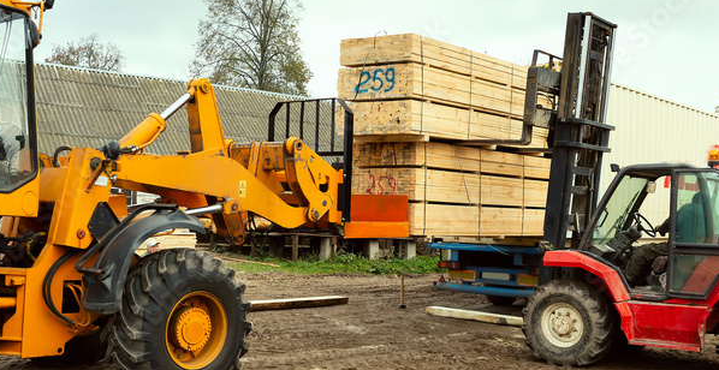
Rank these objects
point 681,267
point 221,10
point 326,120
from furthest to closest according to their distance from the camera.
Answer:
point 221,10 > point 326,120 > point 681,267

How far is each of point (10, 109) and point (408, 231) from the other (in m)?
4.26

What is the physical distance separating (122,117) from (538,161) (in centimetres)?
1659

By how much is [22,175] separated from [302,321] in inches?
215

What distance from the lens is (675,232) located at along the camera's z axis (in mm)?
7682

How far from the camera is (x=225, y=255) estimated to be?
64.4 feet

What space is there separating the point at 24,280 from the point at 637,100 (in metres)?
10.4

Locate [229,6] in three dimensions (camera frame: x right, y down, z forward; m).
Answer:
(-5.71, -7.80, 35.78)

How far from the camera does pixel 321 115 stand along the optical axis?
1419cm

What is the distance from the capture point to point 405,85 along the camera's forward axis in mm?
8931

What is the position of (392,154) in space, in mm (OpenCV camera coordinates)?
(369, -349, 9458)

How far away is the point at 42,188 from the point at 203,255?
132 centimetres

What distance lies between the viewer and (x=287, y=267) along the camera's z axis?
18.0 meters

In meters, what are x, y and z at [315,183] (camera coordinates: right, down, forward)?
(-0.40, -0.02, 7.37)

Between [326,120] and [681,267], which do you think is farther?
[326,120]

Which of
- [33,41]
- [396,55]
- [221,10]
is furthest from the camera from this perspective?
[221,10]

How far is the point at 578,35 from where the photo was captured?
9.24 meters

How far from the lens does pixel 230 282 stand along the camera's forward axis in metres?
6.36

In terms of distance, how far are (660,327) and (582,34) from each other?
335 centimetres

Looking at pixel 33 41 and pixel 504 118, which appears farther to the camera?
pixel 504 118

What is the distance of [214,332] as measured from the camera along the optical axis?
20.8ft

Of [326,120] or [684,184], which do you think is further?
[326,120]

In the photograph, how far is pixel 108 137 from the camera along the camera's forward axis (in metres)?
23.7
